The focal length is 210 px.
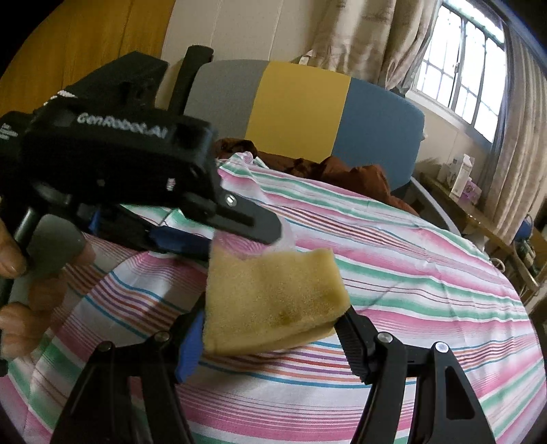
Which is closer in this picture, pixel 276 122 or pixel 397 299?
pixel 397 299

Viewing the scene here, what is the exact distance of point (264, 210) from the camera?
0.414 ft

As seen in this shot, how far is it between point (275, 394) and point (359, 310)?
105 millimetres

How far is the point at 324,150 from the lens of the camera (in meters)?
0.79

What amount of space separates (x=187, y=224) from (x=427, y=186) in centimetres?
120.2

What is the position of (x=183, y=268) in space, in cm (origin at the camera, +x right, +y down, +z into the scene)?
(-7.4, 2.4, 16.4)

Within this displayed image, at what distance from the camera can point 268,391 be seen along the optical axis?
0.10m

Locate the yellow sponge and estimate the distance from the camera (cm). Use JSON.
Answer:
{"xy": [270, 301], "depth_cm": 10.6}

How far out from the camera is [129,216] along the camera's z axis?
0.426 feet

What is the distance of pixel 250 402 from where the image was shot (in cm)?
9.6

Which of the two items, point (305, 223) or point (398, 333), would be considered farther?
point (305, 223)

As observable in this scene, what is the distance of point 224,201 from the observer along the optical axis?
104 millimetres

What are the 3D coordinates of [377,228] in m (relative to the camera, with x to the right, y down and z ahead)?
(0.156, -0.016, 0.284)

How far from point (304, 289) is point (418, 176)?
1.30 metres

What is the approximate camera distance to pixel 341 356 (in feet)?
0.43

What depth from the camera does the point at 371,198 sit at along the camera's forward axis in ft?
1.24

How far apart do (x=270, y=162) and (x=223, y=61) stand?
64.2 centimetres

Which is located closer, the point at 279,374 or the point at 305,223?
the point at 279,374
